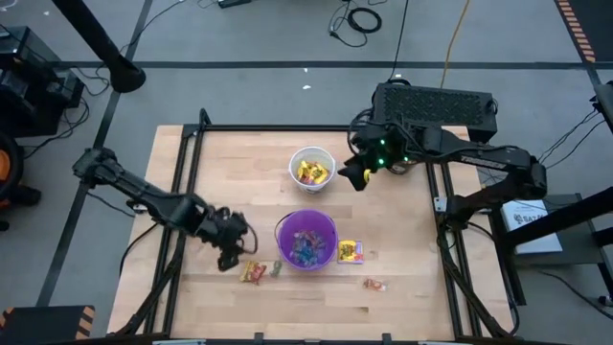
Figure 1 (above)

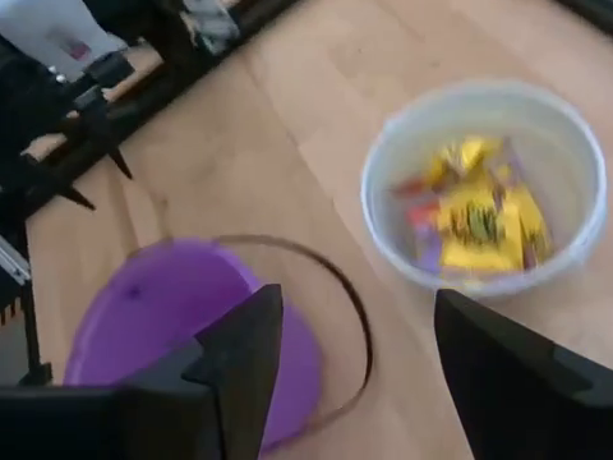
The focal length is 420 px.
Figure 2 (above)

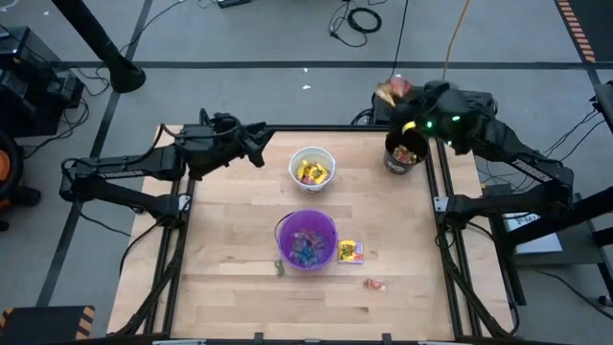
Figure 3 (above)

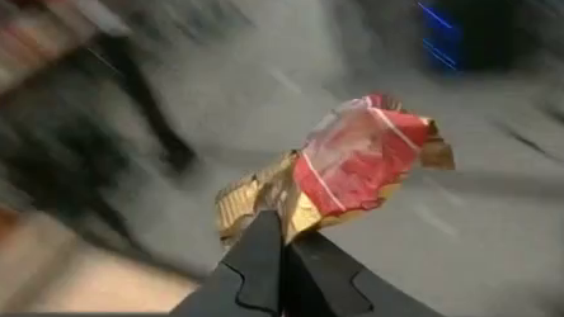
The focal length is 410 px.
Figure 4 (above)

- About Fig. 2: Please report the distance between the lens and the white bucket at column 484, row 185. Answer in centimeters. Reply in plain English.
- Estimated at 27.3 cm.
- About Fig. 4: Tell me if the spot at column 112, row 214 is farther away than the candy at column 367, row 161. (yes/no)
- yes
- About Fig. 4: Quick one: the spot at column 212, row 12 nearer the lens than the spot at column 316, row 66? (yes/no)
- no
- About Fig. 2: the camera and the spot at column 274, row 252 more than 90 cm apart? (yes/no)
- no
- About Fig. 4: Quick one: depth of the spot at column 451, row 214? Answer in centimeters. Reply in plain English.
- The camera is 170.8 cm from the spot at column 451, row 214.
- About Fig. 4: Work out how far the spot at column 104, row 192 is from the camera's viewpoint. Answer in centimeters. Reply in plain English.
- I'd say 236.4 cm.
